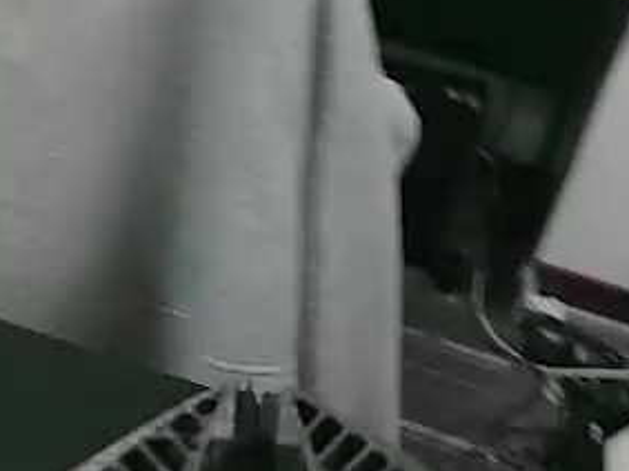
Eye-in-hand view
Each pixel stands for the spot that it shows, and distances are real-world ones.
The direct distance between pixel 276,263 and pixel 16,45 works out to 23.6 cm.
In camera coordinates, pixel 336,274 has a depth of 77.1 cm.
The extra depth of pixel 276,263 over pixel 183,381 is 16.2 cm.
